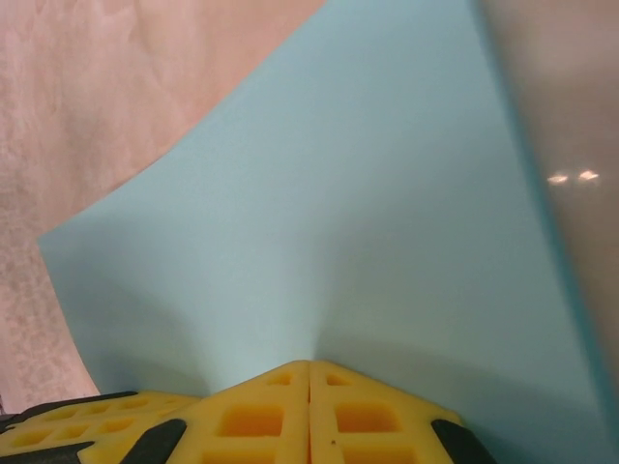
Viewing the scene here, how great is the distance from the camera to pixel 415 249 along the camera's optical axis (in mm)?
70

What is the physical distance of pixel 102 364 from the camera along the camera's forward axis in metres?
0.193

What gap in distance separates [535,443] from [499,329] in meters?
0.019

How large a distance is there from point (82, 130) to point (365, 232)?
14.5cm

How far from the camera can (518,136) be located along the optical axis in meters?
0.056

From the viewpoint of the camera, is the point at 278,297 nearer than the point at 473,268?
No

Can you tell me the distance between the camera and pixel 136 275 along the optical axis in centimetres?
14.8

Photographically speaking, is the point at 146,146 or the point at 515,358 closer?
the point at 515,358

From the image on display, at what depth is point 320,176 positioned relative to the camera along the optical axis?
0.081 m

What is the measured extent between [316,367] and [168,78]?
0.303ft

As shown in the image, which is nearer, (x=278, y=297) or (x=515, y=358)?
(x=515, y=358)

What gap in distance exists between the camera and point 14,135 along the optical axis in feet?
0.756

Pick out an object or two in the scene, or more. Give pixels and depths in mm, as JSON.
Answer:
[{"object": "bowed sheet", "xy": [338, 214], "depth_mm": 80}]

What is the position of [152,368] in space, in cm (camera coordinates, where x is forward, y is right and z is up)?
(15.3, -6.4, -5.4)

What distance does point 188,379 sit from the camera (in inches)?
5.33

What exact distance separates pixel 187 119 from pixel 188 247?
39 millimetres

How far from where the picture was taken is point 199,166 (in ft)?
0.358

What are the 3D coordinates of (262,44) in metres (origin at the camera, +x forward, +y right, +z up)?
(0.086, -0.011, 0.043)
